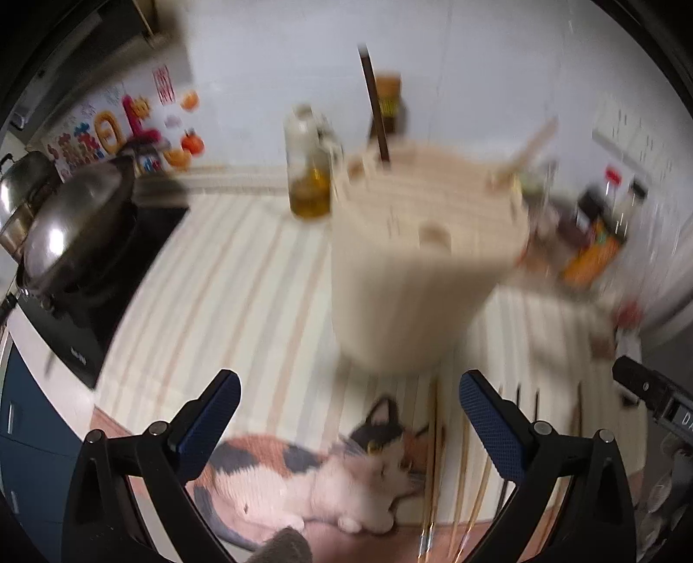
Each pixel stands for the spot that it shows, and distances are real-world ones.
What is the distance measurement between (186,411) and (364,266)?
0.421 feet

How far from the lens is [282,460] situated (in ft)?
0.790

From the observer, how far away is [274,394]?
0.922ft

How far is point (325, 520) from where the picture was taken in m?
0.204

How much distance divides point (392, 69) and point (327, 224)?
26.4 centimetres

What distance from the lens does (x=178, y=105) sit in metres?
0.318

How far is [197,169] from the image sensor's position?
452mm

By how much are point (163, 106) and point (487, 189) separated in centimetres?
55.6

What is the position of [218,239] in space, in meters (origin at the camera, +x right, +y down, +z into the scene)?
(-0.218, -0.092, 0.403)

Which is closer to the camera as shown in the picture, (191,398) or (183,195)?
(191,398)

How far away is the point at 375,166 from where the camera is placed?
17.4 centimetres

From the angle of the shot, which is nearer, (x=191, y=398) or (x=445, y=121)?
(x=191, y=398)

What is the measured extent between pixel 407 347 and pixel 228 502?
0.868 feet

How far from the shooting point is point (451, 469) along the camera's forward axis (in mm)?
234

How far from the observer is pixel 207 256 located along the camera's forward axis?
38.4 cm

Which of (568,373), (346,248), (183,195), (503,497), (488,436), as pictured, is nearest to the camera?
(488,436)

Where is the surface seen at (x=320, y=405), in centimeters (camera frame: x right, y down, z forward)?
(-3.1, 12.4, 27.7)
